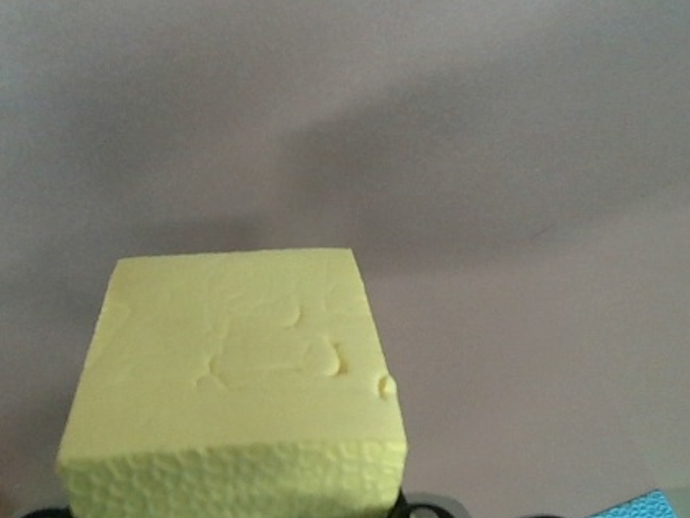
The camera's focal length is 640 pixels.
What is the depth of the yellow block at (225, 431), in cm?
11.0
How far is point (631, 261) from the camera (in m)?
0.24
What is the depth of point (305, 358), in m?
0.13
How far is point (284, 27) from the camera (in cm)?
19.2
